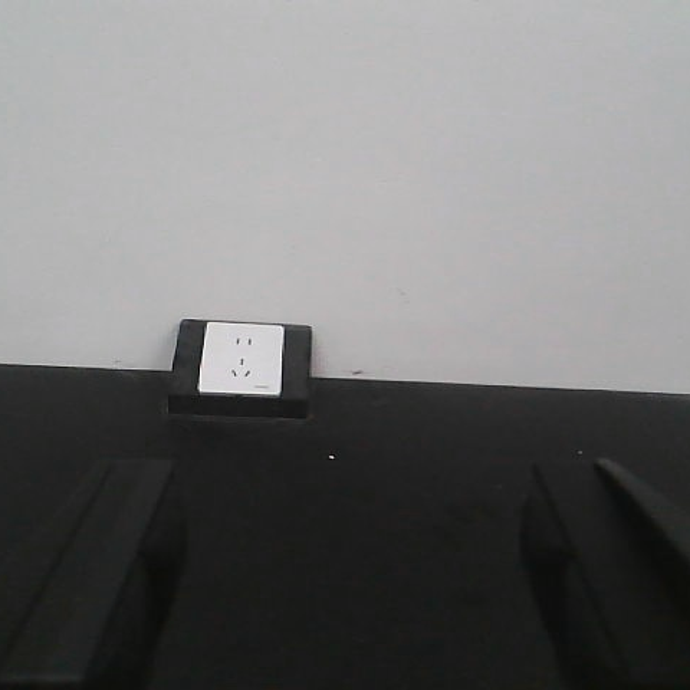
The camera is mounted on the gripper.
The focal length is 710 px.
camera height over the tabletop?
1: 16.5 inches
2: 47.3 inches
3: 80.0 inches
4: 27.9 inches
1: 16.5 inches
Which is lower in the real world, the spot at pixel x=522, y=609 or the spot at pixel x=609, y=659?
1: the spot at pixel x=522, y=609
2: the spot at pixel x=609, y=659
1: the spot at pixel x=522, y=609
